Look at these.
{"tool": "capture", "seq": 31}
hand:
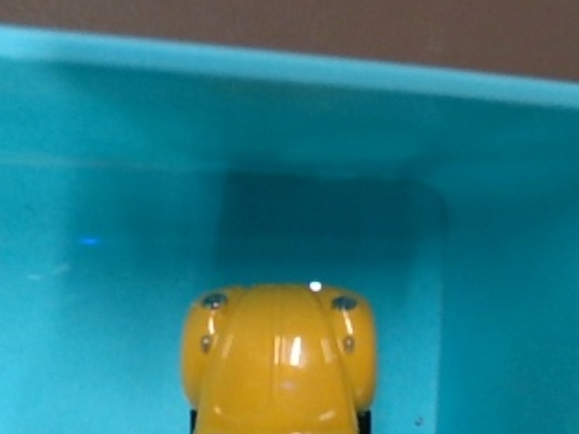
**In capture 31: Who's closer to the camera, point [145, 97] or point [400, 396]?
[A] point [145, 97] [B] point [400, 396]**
A

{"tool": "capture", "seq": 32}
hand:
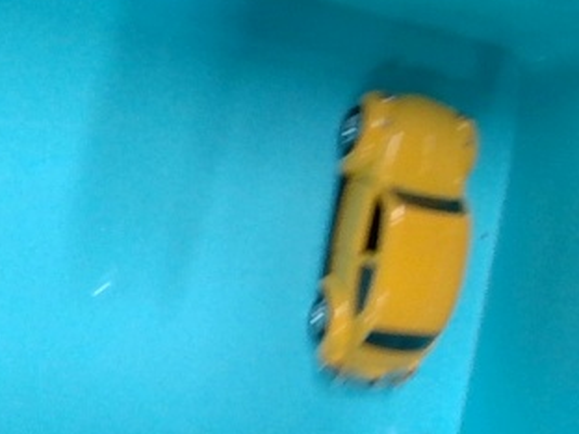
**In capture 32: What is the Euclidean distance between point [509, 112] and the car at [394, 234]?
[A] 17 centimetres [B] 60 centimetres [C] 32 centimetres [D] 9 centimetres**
D

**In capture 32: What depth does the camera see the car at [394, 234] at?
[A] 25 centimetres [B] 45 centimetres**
A

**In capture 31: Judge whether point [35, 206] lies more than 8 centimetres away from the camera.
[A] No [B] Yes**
B

